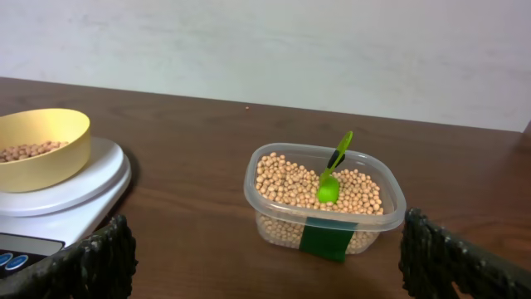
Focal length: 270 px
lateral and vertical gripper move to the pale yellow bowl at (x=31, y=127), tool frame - 0.286 meters to the left; 0.042 meters down
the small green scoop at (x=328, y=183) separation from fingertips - 0.215 meters
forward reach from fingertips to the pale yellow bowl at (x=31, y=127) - 0.235 meters
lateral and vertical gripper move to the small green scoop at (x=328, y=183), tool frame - 0.072 meters to the right; 0.088 meters down
